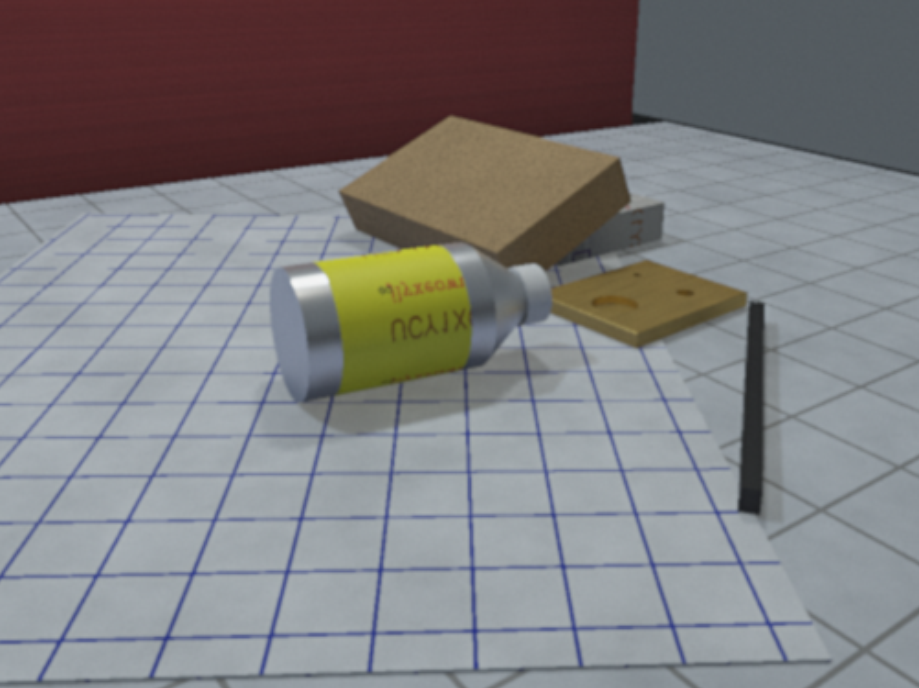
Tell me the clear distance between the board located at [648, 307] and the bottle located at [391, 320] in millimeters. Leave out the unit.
41
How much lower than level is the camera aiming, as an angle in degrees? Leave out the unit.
24
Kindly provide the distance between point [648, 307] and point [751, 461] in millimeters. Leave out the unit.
171
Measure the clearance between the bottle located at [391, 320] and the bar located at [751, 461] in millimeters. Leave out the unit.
99
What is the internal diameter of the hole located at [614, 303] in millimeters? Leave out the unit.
27
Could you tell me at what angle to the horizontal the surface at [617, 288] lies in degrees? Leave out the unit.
2
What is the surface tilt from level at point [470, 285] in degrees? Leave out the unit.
50
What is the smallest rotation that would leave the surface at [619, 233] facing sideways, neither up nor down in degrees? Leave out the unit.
0
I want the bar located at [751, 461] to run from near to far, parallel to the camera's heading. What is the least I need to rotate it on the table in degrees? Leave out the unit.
17
